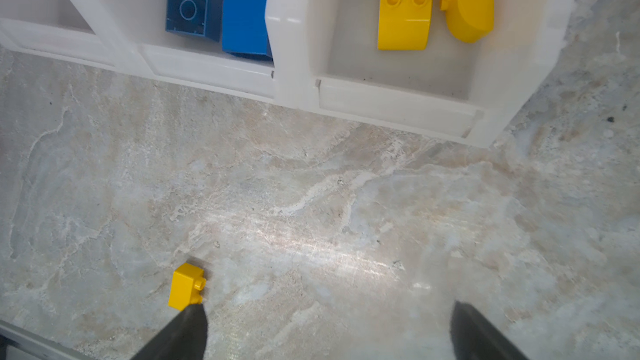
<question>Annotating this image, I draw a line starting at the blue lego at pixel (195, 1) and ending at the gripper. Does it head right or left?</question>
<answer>right</answer>
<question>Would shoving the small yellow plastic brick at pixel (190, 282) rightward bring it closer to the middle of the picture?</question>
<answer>yes</answer>
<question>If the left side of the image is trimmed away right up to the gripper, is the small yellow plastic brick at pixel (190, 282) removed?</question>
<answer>yes</answer>
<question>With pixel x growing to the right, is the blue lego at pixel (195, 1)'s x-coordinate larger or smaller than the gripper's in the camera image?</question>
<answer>smaller</answer>
